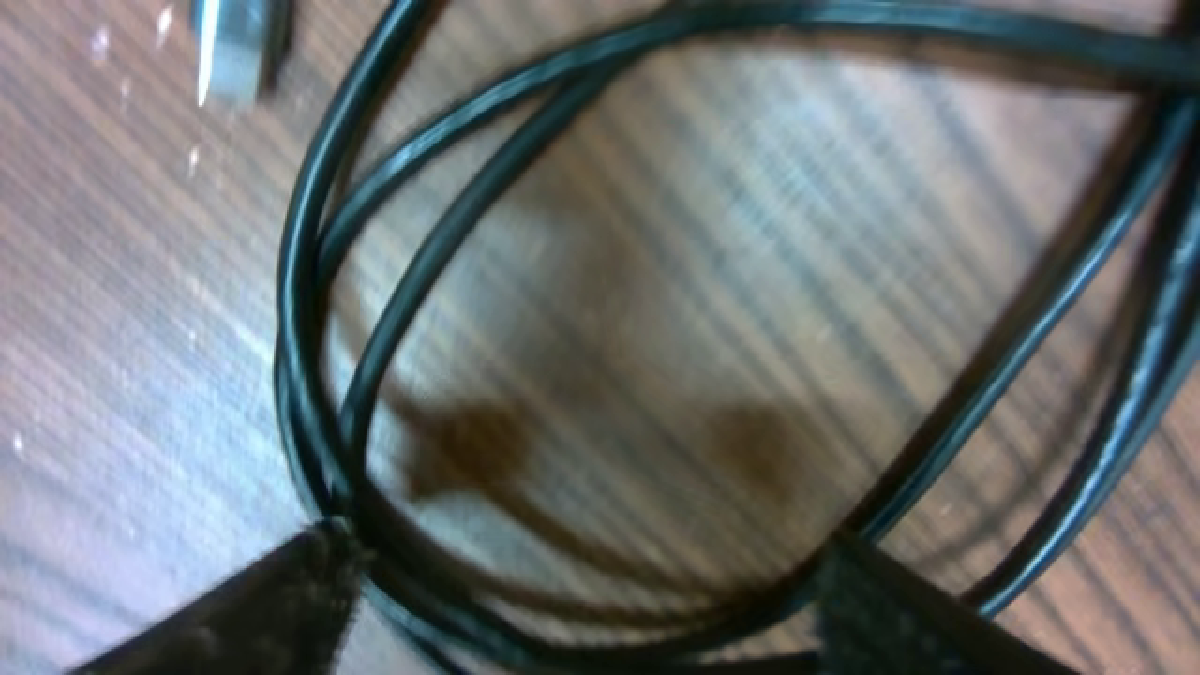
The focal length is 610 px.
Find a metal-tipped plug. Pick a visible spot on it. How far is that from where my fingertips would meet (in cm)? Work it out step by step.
Where the fingertips would meet: pixel (593, 558), depth ≈ 9.5 cm
Metal-tipped plug: pixel (239, 27), depth ≈ 9.2 cm
Forward = object depth − fingertip depth = 9.2 − 9.5 = -0.3 cm
Right of the fingertips ≈ -5.4 cm
Down from the fingertips ≈ -8.2 cm
Distance = √(forward² + right² + down²) = √((-0.3)² + (-5.4)² + (-8.2)²) = 9.8 cm
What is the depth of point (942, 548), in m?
0.110
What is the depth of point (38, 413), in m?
0.111
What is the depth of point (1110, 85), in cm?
8.9
